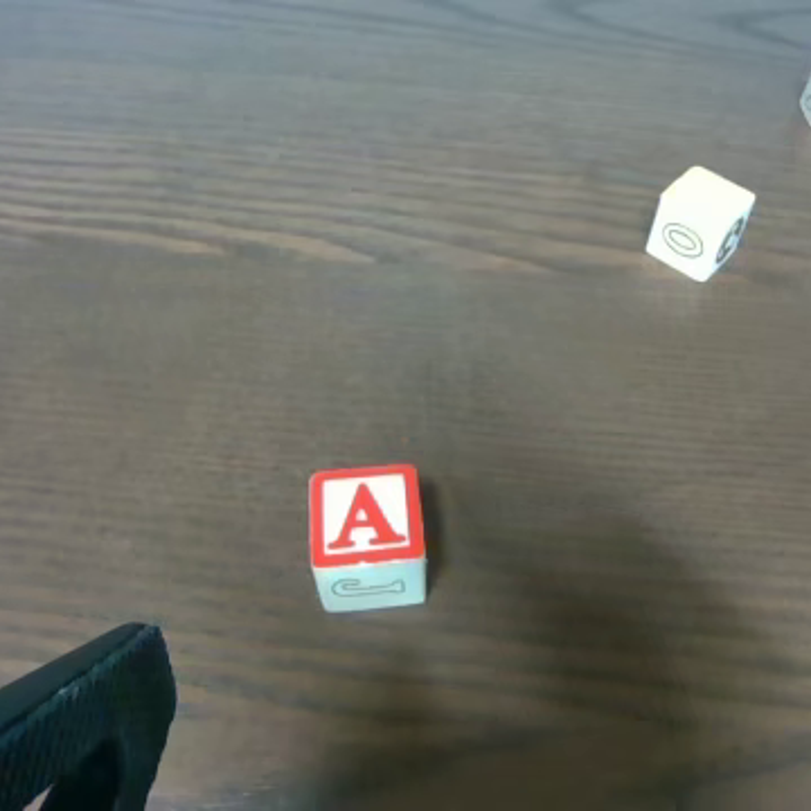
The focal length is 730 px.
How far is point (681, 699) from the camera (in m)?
0.20
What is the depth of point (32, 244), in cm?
29.4
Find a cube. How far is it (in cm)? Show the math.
Position in the image: (703, 212)
Edge pixels: (675, 269), (720, 178)
Size in pixels = √((720 − 675)² + (269 − 178)²) = 102 px
Physical size ≈ 4.0 cm
Depth = focal length × physical size / size in pixels = 730 × 4.0 / 102 = 28.6 cm
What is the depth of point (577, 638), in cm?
21.2
